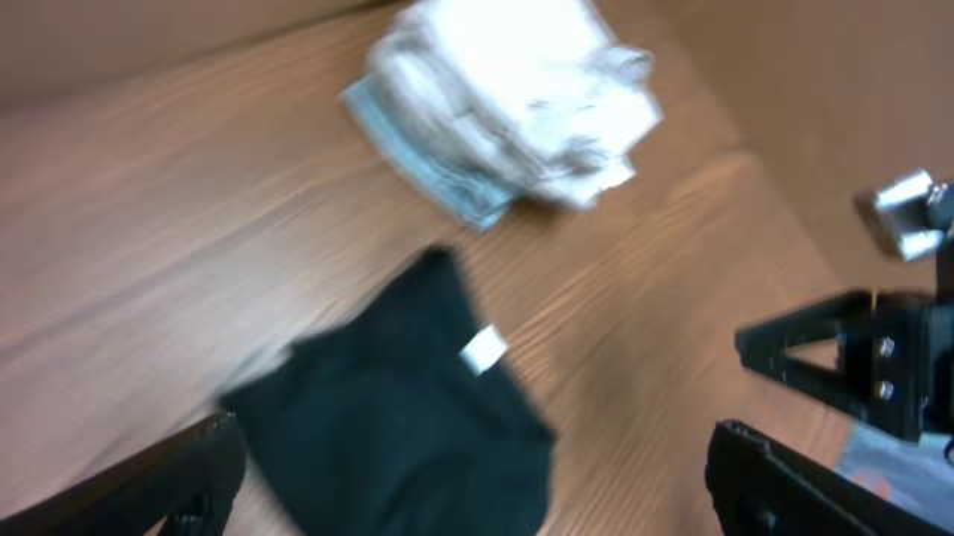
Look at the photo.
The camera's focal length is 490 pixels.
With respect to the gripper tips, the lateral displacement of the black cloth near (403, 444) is 5.8 centimetres to the left.
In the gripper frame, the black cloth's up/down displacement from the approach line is 21.0 centimetres down.
